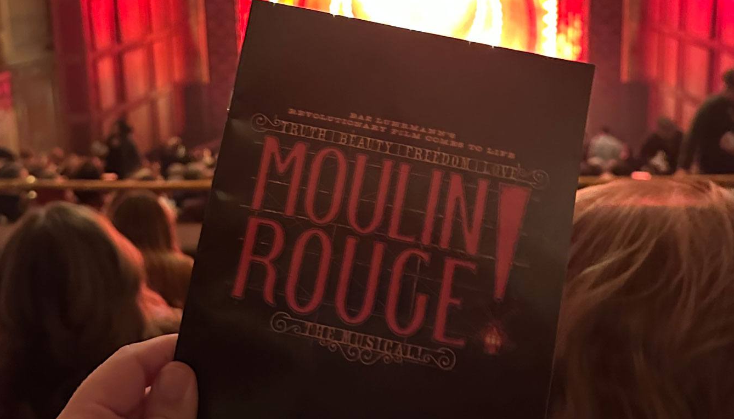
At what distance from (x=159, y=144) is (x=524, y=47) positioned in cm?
135

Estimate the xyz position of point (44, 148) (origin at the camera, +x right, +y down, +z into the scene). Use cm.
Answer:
(-97, -18, 210)

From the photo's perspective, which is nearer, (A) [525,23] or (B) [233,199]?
(B) [233,199]

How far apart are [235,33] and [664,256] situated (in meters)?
2.13

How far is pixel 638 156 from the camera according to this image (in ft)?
7.91

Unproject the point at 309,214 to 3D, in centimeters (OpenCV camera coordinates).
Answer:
(-3, 0, 34)

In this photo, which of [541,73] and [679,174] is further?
[679,174]

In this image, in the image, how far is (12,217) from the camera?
6.41 feet

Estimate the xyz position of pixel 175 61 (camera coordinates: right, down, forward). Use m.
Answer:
(-0.62, -0.48, 2.29)

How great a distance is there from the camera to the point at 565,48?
2.57m

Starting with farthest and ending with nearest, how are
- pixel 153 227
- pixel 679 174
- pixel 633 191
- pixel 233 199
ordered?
pixel 679 174 > pixel 153 227 > pixel 633 191 > pixel 233 199

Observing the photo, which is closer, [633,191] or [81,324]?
[633,191]

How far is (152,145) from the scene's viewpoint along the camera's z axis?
2226 millimetres

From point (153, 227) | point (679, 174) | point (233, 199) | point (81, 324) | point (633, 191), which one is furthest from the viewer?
point (679, 174)

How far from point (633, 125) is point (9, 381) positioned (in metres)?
2.09

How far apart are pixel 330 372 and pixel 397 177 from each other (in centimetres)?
10

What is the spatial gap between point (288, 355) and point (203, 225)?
0.07 meters

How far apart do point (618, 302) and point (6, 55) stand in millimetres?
2115

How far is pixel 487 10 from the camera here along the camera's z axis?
2535 mm

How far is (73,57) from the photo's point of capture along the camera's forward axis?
6.99 ft

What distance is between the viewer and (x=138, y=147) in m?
2.18

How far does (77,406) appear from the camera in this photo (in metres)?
0.37

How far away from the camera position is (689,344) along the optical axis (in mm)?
373
